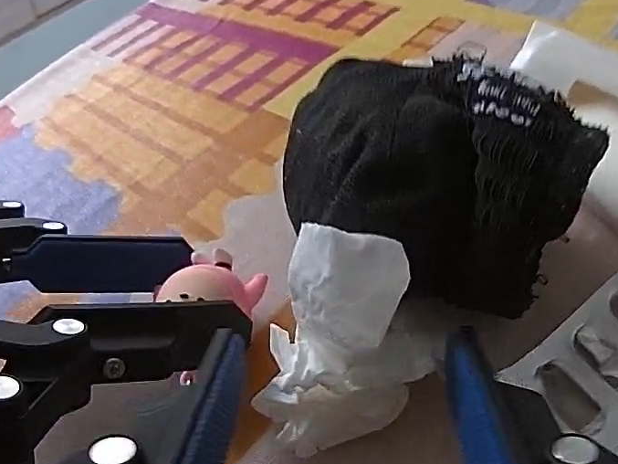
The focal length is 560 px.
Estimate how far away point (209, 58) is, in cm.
30.0
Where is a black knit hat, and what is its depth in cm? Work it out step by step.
Location: (459, 162)
Edges: (399, 240), (481, 64)
Apparent span = √((481 - 399)² + (240 - 64)²) = 194 px
Actual span ≈ 4.3 cm
Distance from the camera = focal length · actual span / apparent span = 560 · 4.3 / 194 = 12.4 cm
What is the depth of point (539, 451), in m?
0.077
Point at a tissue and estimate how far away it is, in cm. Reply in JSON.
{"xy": [353, 355], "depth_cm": 11.5}
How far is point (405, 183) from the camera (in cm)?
11.8
